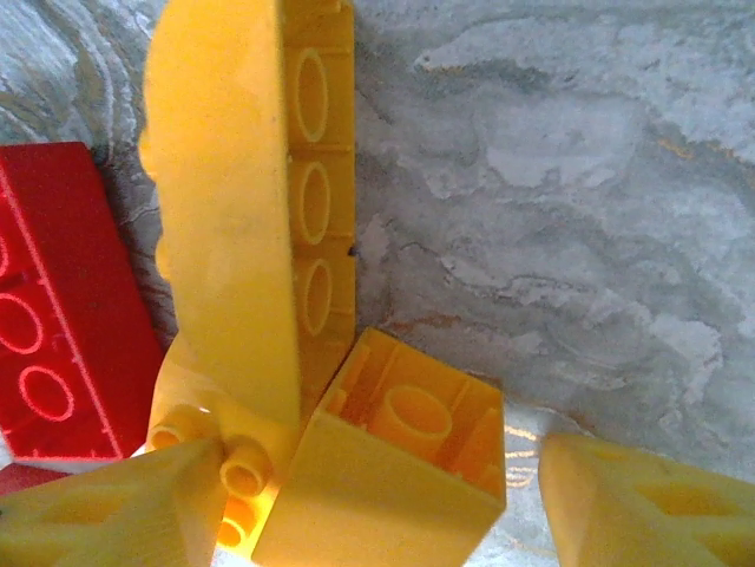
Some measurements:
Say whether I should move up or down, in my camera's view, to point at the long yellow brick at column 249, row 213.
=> up
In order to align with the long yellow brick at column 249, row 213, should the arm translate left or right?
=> left
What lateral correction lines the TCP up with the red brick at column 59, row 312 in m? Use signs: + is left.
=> +0.060
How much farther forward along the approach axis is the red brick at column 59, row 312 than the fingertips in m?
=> 0.005
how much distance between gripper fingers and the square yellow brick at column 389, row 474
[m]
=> 0.024
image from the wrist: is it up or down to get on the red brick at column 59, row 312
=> up
